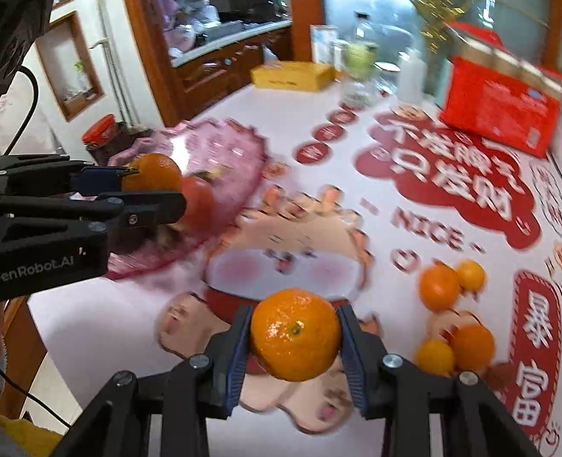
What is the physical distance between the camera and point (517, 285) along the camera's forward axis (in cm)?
21.1

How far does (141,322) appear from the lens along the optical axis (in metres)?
0.246

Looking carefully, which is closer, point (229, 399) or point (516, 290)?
point (229, 399)

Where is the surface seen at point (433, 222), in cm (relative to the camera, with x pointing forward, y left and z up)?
(28.4, -18.7, 0.9)

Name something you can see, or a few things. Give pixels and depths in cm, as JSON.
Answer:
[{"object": "plate", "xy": [225, 153], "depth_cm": 35.5}, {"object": "red-lidded jar", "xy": [100, 133], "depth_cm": 99.1}]

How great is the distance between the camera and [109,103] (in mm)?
1121

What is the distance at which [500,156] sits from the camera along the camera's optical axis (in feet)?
1.189

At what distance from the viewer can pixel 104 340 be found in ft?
0.765

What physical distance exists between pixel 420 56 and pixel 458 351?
0.563 m

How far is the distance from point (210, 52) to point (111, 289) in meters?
1.466

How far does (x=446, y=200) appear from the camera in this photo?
0.999ft

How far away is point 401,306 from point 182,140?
37.7 cm

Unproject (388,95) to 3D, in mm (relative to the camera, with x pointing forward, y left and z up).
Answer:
(527, -249, 319)

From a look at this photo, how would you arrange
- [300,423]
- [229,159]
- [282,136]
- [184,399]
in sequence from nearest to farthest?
[184,399] → [300,423] → [229,159] → [282,136]

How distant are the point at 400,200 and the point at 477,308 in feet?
0.546

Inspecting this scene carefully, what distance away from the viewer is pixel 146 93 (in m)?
1.096

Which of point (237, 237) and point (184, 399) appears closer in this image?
point (184, 399)

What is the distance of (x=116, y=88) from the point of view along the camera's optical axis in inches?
41.50
